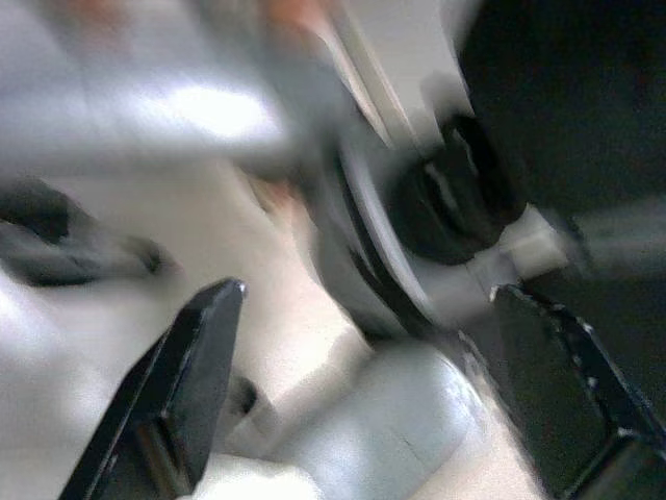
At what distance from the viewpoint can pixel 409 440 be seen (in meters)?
0.231

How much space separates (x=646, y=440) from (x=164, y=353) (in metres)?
0.079

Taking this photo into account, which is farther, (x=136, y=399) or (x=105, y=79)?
(x=105, y=79)

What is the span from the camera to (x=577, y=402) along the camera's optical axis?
2.86 inches

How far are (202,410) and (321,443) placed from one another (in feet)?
0.508

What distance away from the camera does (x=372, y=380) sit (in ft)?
0.810

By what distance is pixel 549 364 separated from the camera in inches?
3.25

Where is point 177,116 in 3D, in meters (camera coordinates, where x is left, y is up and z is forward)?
(0.082, 0.068, 0.214)

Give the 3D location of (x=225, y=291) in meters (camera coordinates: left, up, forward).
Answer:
(0.026, -0.009, 0.098)

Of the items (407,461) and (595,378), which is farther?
(407,461)

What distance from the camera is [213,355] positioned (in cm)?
8.9

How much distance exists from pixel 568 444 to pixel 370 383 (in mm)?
177

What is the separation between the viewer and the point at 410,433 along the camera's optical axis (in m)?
0.232

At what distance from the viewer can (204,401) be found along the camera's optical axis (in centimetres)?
8.3

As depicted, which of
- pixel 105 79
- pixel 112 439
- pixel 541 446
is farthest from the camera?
pixel 105 79

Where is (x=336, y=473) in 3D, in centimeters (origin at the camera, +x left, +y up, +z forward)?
(0.1, -11.0, 21.0)

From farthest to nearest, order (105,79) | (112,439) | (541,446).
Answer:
(105,79) > (541,446) > (112,439)

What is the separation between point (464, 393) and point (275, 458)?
114mm

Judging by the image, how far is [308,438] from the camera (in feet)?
0.729

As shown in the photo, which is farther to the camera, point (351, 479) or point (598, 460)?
point (351, 479)

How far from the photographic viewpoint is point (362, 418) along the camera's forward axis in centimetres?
23.1

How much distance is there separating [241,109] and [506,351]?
18.4 centimetres

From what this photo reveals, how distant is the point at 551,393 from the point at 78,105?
0.217m
